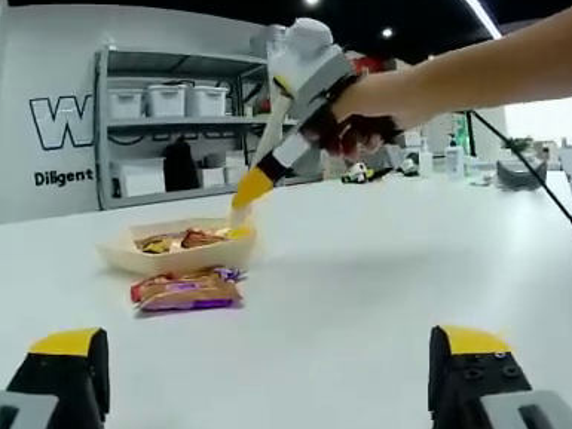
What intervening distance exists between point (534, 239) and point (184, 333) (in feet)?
1.381

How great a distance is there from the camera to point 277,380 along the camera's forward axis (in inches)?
5.93

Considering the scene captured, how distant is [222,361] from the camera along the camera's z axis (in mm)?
169

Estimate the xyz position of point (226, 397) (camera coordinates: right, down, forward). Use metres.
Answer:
(-0.028, 0.092, 0.137)

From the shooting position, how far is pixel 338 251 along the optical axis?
38.6 cm

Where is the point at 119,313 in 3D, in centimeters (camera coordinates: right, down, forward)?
(-13.5, 8.4, 22.3)

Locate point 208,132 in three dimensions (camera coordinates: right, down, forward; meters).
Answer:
(-0.722, -0.763, 2.815)

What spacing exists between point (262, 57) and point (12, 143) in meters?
2.400

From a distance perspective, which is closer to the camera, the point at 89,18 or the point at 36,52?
the point at 36,52

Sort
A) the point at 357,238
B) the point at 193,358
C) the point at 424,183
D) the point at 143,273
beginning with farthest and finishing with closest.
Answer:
the point at 424,183
the point at 357,238
the point at 143,273
the point at 193,358

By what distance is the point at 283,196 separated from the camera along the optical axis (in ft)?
3.351

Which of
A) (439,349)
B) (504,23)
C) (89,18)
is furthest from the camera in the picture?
(504,23)

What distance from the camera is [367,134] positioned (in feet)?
1.028

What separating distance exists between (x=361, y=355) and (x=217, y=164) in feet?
8.709

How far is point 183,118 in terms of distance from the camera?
7.058ft

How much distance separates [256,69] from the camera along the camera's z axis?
271.8 cm

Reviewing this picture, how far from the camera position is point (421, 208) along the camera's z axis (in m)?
0.623

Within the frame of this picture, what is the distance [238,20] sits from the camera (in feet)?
10.463

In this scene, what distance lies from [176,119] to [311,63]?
2.083 metres

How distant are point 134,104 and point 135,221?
68.26 inches

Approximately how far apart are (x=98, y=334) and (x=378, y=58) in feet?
17.328

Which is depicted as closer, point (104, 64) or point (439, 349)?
point (439, 349)
